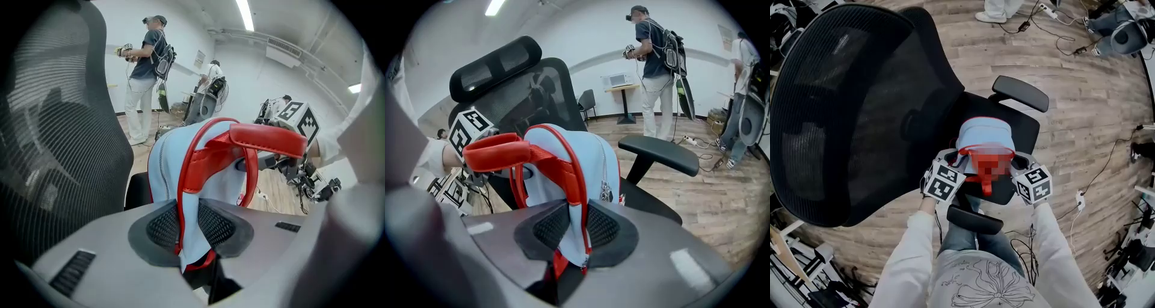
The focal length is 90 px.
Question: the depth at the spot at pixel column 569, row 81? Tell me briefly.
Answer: 32.4 cm.

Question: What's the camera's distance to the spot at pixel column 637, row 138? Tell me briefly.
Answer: It's about 27.0 cm away.

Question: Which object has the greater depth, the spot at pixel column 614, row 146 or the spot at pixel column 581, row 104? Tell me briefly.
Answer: The spot at pixel column 581, row 104 is farther.

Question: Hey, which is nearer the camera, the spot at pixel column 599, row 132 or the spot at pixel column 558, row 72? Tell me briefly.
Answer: The spot at pixel column 558, row 72, I think.

